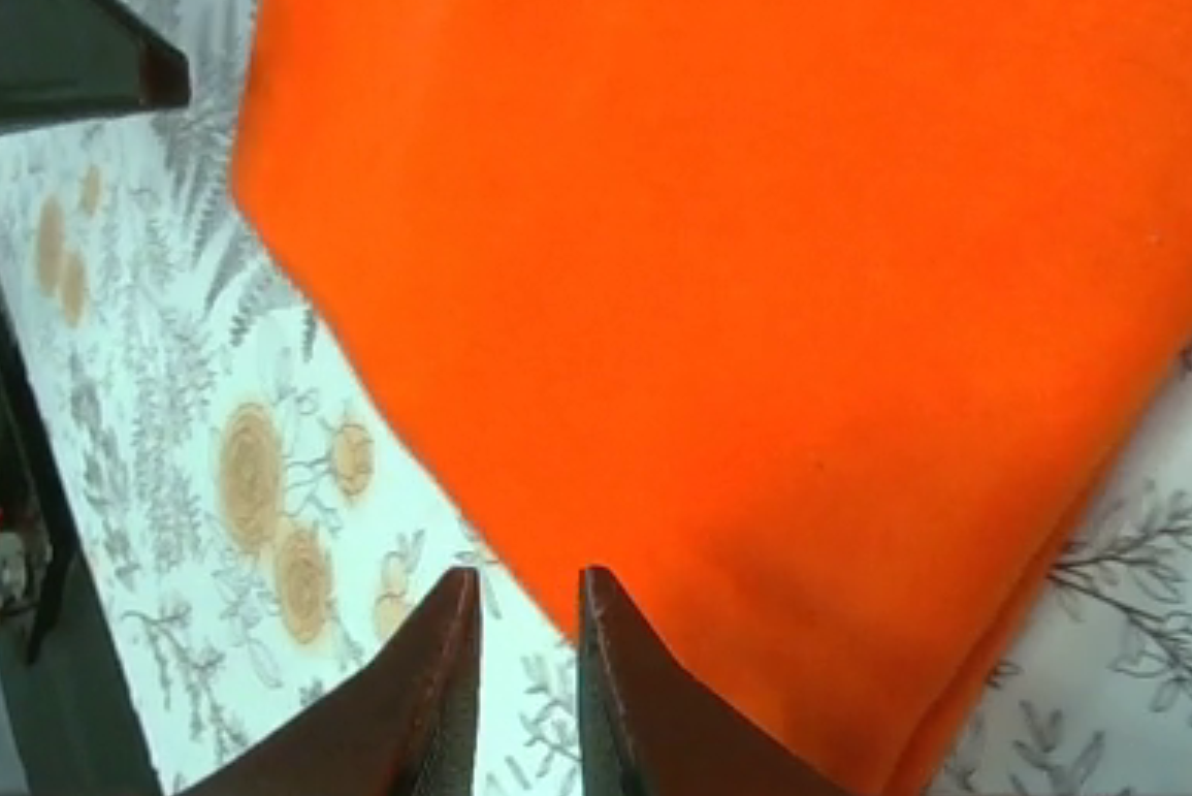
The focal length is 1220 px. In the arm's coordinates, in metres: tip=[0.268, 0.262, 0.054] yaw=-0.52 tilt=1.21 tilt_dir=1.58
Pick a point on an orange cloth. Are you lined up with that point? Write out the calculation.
Orange cloth: pixel (787, 94)
Where the gripper would land if lowered straight down: (724, 582)
Gap right in the image ≈ 0.015 m
Gap up in the image ≈ 0.065 m
Image right, in the arm's axes = (cos(yaw), sin(yaw)) = (cos(-0.52), sin(-0.52)) = (0.868, -0.497)
Image up, in the arm's axes = (-sin(yaw), cos(yaw)) = (0.497, 0.868)
Move = gap right * image right + gap up * image up = 0.015 * (0.868, -0.497) + 0.065 * (0.497, 0.868) = (0.045, 0.049) m
New position = tip + move = (0.268, 0.262) + (0.045, 0.049) = (0.313, 0.311) m
Length of the move = sqrt(0.045^2 + 0.049^2) = 0.067 m
Lined up (within 0.02 m)? 0.067 >= 0.02, so no
